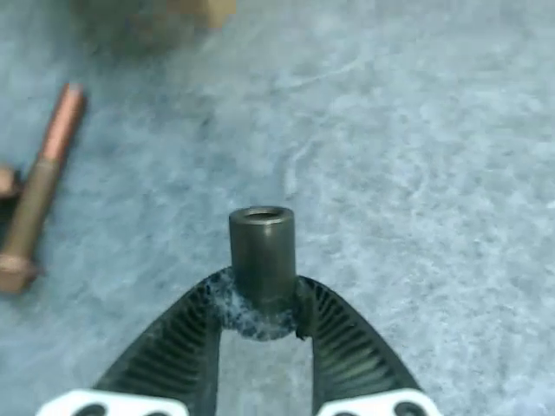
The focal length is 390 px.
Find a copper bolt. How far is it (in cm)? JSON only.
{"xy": [18, 270], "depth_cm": 13.3}
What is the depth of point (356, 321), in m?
0.10
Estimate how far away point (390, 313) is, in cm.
14.5
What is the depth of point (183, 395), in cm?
7.8
